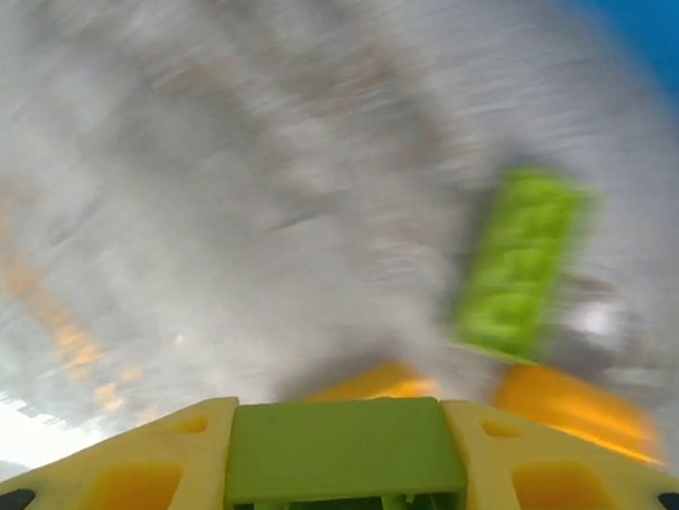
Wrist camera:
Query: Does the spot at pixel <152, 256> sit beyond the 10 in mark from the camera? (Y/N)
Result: N.
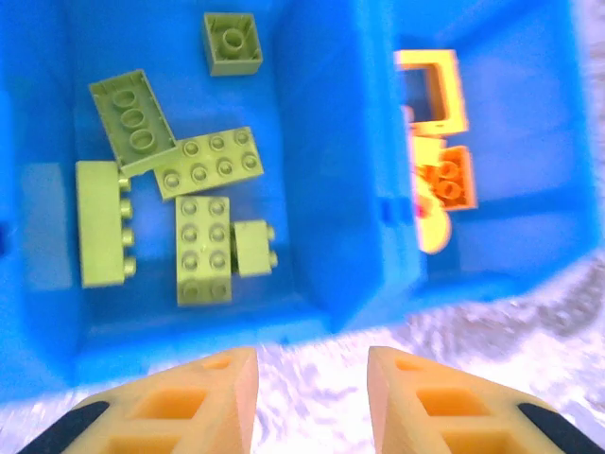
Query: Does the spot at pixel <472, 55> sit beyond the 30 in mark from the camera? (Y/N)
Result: N.
